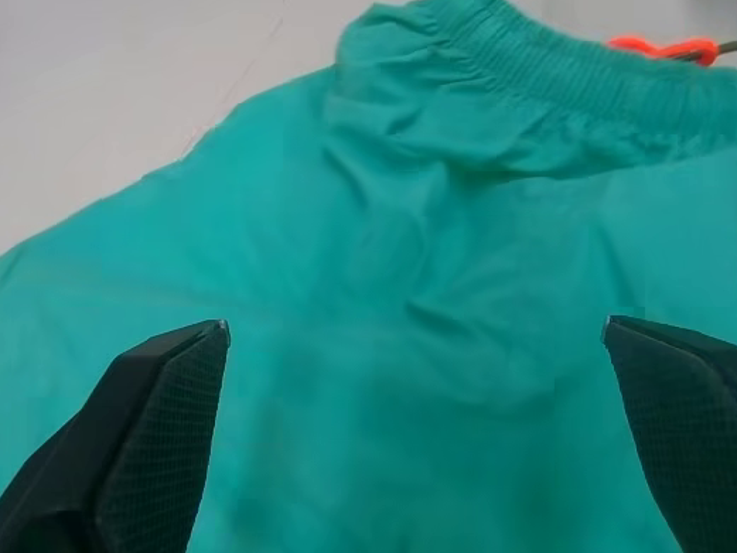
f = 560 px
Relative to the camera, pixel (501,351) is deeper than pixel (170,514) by 10.3 centimeters.
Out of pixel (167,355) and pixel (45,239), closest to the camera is pixel (167,355).
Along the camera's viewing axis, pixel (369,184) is 22.4 centimeters out.
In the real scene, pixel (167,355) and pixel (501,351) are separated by 12.2 centimeters, point to point.
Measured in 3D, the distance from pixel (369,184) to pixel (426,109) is 4.4 centimeters.
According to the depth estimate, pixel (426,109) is 23.8 centimeters from the camera.
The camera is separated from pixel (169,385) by 7.6 centimeters.
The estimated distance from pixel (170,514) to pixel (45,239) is 21.8 centimeters.
